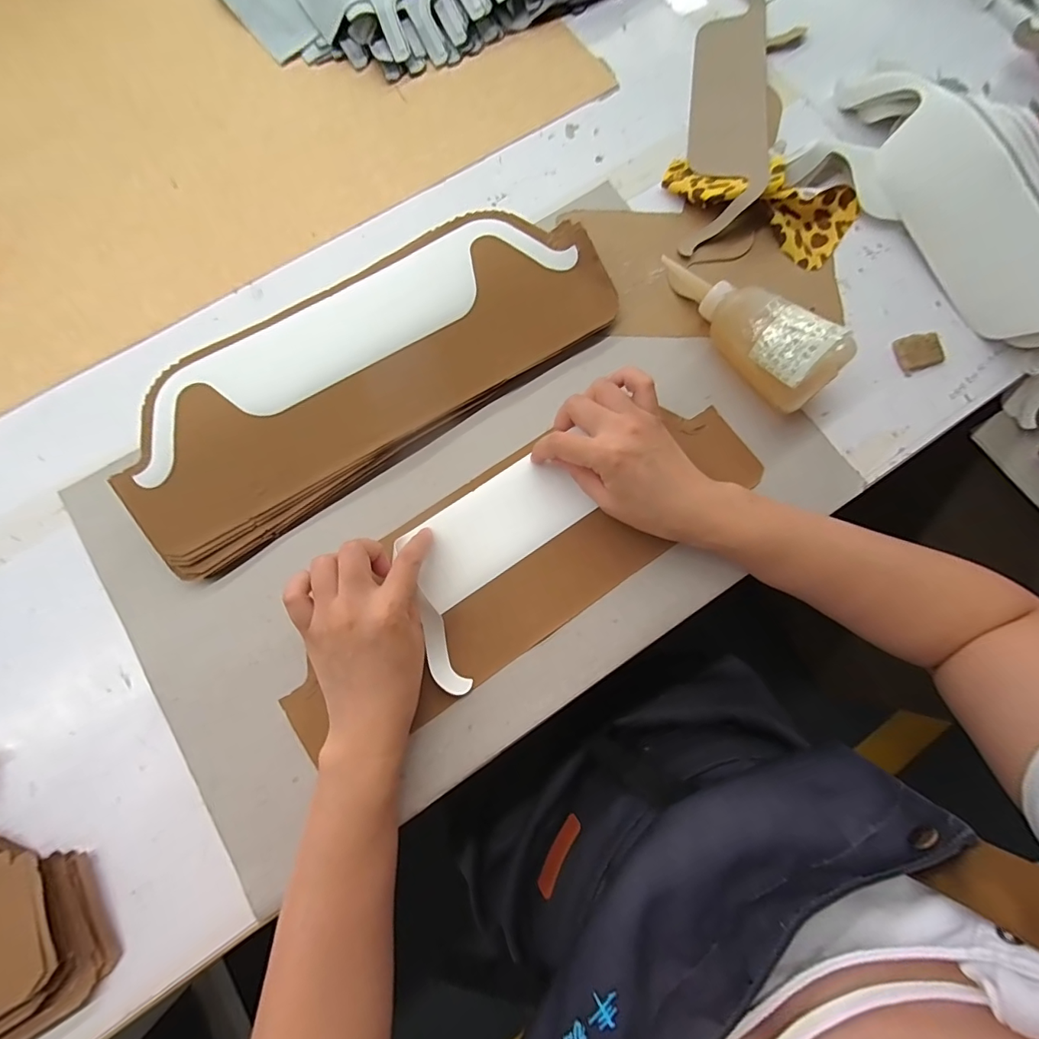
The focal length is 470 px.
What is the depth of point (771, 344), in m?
0.356
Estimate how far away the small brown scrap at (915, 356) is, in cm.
40.7
